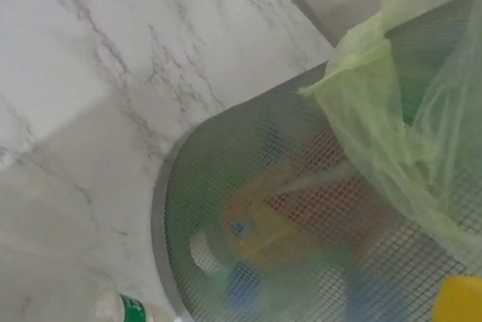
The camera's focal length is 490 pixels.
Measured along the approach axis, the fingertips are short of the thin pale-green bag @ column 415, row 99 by 13.4 cm.
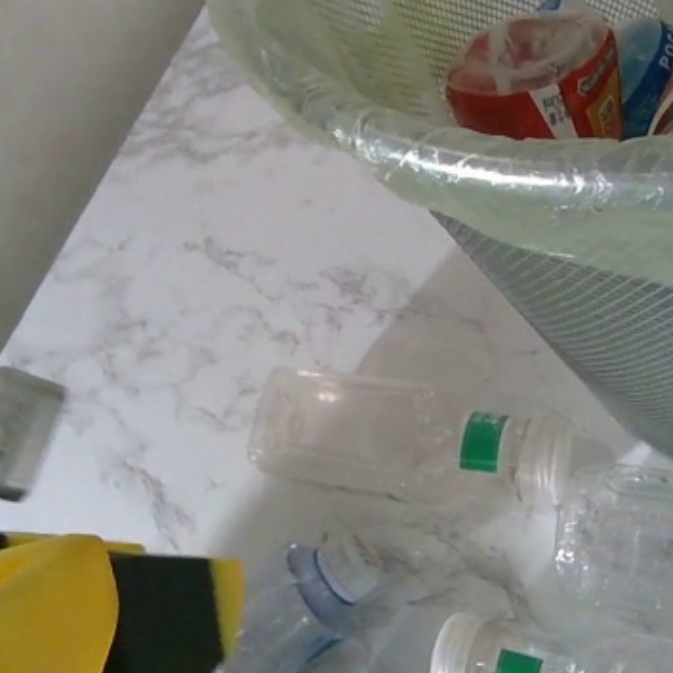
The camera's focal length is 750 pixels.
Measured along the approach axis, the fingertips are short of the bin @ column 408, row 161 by 6.0 cm.
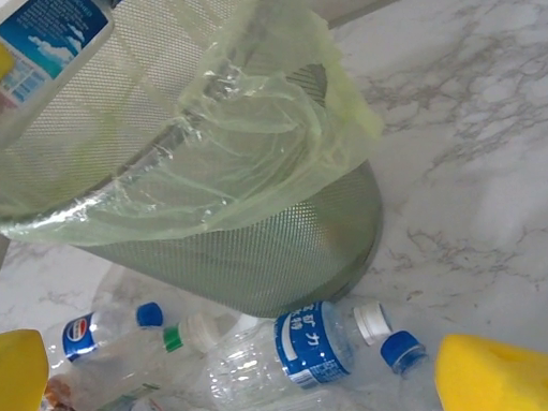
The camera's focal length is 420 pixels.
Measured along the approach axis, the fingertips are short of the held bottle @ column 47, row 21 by 20.2 cm.
